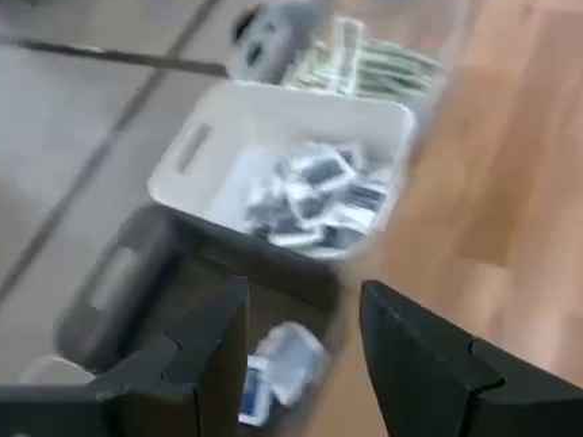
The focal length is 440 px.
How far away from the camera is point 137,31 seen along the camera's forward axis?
229.4 centimetres

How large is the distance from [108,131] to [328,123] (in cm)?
179.6

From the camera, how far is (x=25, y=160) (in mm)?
2025

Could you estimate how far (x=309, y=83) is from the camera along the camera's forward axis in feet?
1.510

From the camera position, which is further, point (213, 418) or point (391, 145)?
point (391, 145)

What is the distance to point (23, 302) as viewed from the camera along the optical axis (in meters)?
1.578

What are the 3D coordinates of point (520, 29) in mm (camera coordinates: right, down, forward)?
(230, -191, 453)

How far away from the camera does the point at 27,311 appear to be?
60.96 inches

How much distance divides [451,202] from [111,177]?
5.446ft

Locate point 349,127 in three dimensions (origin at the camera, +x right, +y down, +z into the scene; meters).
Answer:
(0.050, -0.079, 0.385)

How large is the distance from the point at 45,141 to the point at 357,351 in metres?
2.165

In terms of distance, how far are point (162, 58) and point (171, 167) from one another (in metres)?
1.923

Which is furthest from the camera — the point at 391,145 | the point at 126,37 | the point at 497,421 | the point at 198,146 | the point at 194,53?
the point at 126,37

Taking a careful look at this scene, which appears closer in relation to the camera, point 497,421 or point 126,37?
point 497,421

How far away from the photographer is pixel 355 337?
0.345m

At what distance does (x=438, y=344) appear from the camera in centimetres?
7.3

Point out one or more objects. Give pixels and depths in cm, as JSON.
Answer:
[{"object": "dark bin", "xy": [129, 301], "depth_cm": 38.1}]

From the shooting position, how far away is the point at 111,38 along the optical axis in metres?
2.336
